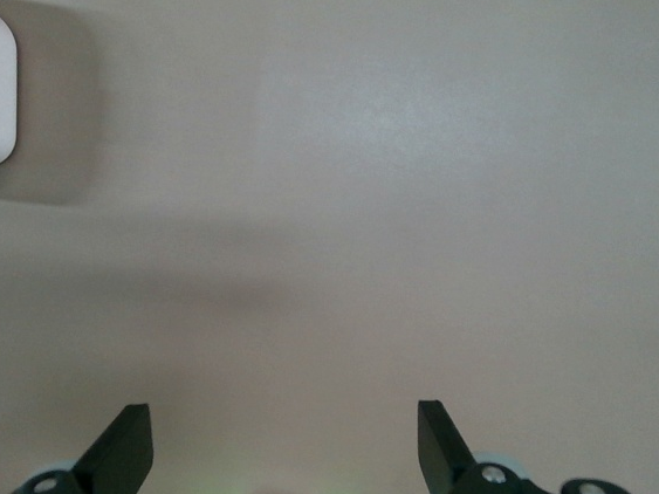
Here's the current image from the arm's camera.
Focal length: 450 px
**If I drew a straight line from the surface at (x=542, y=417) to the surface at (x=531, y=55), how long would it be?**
52.1 cm.

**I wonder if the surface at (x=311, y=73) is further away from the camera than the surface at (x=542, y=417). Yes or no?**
No.

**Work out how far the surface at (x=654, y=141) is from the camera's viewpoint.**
62.1 cm.

